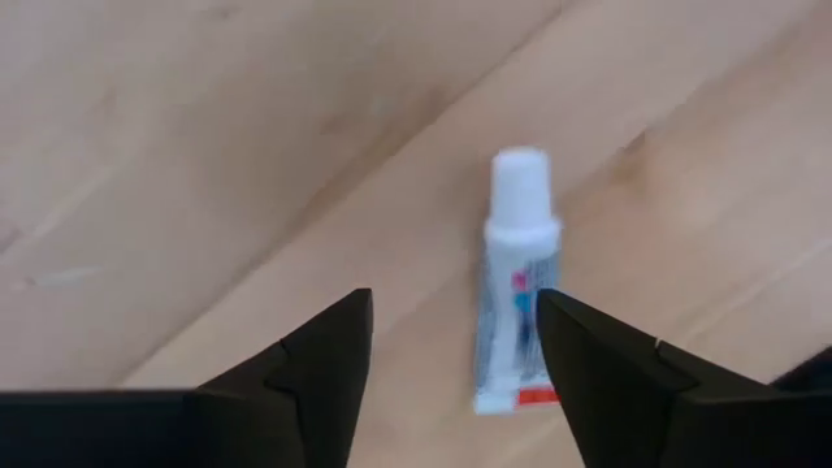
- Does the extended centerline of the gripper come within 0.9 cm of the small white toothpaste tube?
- no
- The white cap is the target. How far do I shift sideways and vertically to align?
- 1.8 cm to the right / 2.7 cm up
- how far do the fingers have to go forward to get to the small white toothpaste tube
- 2.0 cm
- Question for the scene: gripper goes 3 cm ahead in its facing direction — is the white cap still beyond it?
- no
